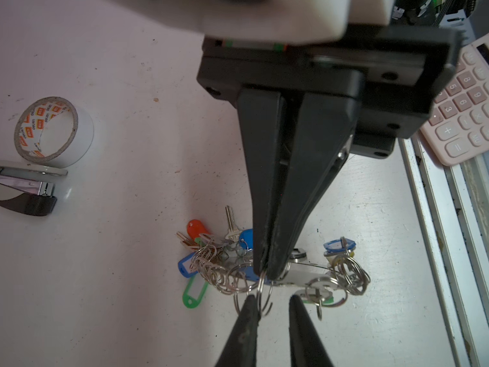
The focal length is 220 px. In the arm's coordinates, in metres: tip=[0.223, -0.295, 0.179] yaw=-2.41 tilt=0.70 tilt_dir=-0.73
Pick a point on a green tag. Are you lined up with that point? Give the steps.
Green tag: at (192, 294)
Going straight down, the gripper lands at: (285, 266)
Offset right in the image ~ -0.112 m
Offset up in the image ~ -0.030 m
Image right, in the arm's axes = (cos(yaw), sin(yaw)) = (cos(-2.41), sin(-2.41)) = (-0.744, -0.668)
Image up, in the arm's axes = (-sin(yaw), cos(yaw)) = (0.668, -0.744)
Move = offset right * image right + offset up * image up = -0.112 * (-0.744, -0.668) + (-0.030) * (0.668, -0.744) = (0.063, 0.097) m
Goal = tip + move = (0.223, -0.295) + (0.063, 0.097) = (0.286, -0.198) m
Length of the move = sqrt(0.063**2 + 0.097**2) = 0.116 m
Lined up (within 0.02 m)? 0.116 >= 0.02, so no
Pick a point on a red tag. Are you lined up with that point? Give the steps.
Red tag: at (196, 229)
Going straight down, the gripper lands at: (285, 266)
Offset right in the image ~ -0.111 m
Offset up in the image ~ 0.041 m
Image right, in the arm's axes = (cos(yaw), sin(yaw)) = (cos(-2.41), sin(-2.41)) = (-0.744, -0.668)
Image up, in the arm's axes = (-sin(yaw), cos(yaw)) = (0.668, -0.744)
Move = offset right * image right + offset up * image up = -0.111 * (-0.744, -0.668) + 0.041 * (0.668, -0.744) = (0.110, 0.044) m
Goal = tip + move = (0.223, -0.295) + (0.110, 0.044) = (0.333, -0.251) m
Length of the move = sqrt(0.110**2 + 0.044**2) = 0.118 m
Lined up (within 0.02 m)? 0.118 >= 0.02, so no
